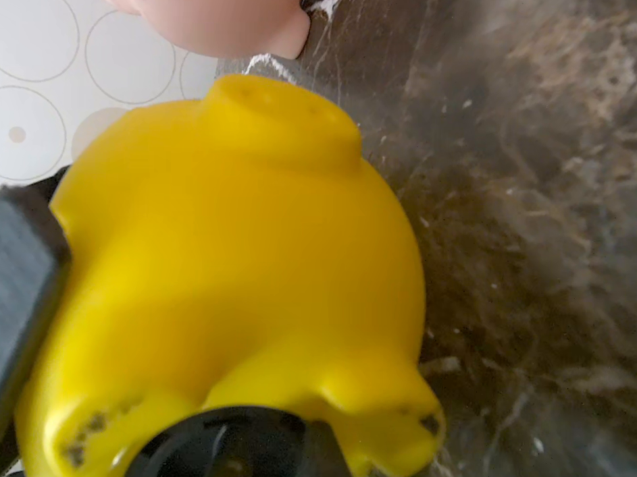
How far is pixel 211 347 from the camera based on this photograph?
80 millimetres

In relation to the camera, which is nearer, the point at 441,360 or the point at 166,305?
the point at 166,305

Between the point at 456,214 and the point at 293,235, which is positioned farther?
the point at 456,214

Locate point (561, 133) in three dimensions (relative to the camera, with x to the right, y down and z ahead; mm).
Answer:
(50, -21, 98)

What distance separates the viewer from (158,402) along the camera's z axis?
0.242ft

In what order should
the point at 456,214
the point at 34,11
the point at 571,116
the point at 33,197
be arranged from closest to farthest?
the point at 33,197 → the point at 571,116 → the point at 456,214 → the point at 34,11

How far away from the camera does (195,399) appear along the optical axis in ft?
0.250

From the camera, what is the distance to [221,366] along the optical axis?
8.1 centimetres

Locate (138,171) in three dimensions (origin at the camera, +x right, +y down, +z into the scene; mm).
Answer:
(-36, -12, 86)

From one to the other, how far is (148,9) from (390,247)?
18.9cm

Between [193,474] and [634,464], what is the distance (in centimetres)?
7.9

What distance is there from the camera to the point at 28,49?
0.472 m

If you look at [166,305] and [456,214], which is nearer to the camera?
[166,305]

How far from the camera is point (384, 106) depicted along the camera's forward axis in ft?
0.524

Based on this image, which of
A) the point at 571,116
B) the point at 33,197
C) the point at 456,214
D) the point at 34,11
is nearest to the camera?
the point at 33,197

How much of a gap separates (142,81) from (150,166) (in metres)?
0.504

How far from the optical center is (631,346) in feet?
0.273

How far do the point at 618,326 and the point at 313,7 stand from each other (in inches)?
8.05

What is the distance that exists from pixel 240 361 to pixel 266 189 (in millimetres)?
30

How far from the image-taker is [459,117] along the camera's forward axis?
0.126 meters

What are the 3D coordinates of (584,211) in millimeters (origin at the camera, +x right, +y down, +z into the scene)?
(50, -5, 92)

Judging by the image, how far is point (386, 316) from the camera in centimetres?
9.5

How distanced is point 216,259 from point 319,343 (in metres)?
0.025
